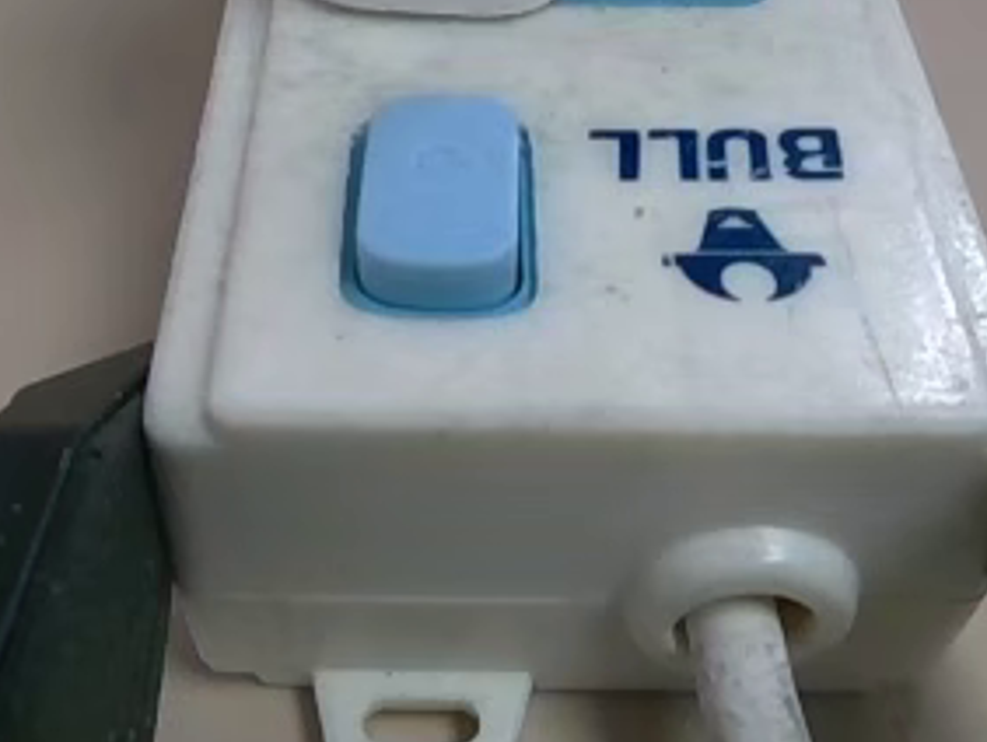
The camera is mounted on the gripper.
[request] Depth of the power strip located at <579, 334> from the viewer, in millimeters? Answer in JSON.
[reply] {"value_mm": 89}
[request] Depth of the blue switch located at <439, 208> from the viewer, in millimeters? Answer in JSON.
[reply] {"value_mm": 92}
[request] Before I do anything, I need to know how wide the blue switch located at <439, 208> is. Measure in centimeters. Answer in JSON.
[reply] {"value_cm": 1.2}
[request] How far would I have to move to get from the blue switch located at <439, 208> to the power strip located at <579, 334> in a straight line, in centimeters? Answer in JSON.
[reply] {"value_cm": 1.2}
